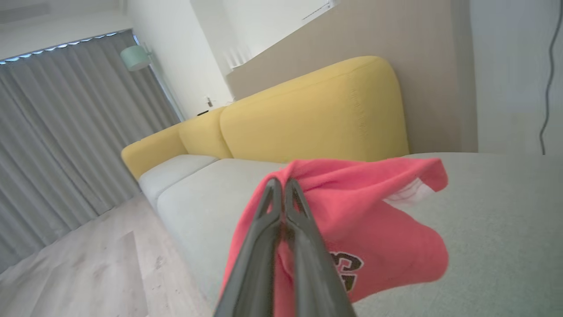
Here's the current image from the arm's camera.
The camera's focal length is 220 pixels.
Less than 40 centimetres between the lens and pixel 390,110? no
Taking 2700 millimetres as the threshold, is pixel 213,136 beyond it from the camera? no
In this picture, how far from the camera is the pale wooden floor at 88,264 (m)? around 1.587 metres
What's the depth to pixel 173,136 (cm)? around 242.5 centimetres
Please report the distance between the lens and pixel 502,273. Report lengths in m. around 0.271 metres
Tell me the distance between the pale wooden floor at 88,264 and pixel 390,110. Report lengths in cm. around 225.9 centimetres
